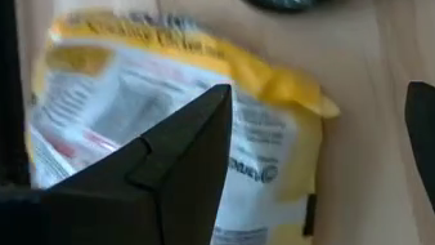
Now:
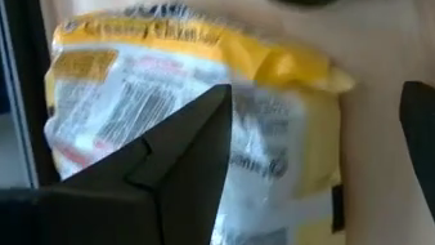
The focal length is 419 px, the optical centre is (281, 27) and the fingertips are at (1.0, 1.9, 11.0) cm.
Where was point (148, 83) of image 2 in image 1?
[147, 85]
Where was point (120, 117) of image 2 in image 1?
[116, 114]
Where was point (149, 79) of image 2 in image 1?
[148, 81]
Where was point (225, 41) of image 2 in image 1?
[230, 57]
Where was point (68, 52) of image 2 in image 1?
[64, 44]
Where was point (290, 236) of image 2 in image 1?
[269, 235]
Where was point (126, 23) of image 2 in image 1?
[126, 26]
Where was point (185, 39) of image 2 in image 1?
[188, 49]
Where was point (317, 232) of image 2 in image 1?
[291, 233]
